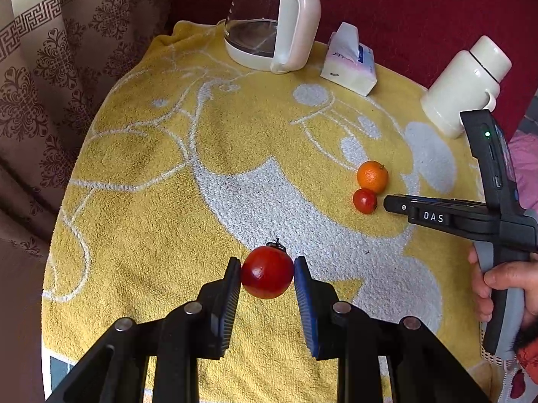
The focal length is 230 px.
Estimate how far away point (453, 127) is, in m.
0.36
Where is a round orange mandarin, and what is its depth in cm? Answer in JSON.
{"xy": [373, 176], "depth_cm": 25.0}
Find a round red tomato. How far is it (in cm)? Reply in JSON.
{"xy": [266, 271], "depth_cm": 11.6}
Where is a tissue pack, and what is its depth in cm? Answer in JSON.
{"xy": [349, 61], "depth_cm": 31.6}
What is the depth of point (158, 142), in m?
0.25
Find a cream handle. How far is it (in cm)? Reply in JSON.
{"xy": [308, 23], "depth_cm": 21.3}
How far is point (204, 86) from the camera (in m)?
0.29
